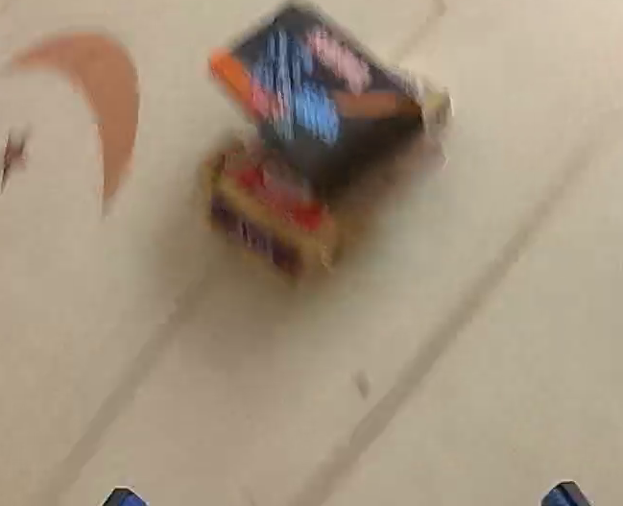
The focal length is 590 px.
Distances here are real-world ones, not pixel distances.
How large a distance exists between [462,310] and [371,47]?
0.141 metres

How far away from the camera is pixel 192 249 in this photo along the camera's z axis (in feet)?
0.906

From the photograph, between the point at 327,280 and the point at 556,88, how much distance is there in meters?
0.134

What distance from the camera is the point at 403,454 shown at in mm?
213

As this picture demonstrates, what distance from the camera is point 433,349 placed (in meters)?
0.223

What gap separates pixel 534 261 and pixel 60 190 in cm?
25.8

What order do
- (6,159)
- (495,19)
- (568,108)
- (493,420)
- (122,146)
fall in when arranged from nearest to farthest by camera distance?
(493,420), (568,108), (495,19), (122,146), (6,159)

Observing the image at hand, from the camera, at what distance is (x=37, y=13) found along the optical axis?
0.407 metres

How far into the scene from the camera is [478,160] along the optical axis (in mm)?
244

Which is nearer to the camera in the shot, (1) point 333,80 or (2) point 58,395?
(1) point 333,80

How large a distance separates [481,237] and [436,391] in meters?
0.064

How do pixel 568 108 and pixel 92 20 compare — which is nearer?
pixel 568 108

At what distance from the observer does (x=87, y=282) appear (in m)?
0.292

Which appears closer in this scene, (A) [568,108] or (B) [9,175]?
(A) [568,108]

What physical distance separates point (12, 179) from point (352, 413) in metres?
0.265

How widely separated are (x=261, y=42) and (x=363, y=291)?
116 mm

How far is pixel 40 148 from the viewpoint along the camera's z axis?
34.4cm

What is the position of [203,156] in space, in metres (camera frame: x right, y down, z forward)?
(-0.055, -0.050, 0.293)

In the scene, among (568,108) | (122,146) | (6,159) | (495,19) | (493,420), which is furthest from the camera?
(6,159)

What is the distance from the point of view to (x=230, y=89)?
9.63 inches

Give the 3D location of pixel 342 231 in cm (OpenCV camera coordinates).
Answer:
(1.3, -0.9, 25.1)

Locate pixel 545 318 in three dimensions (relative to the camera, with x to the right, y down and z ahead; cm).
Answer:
(8.9, 2.3, 21.3)

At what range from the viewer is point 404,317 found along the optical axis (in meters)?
0.231
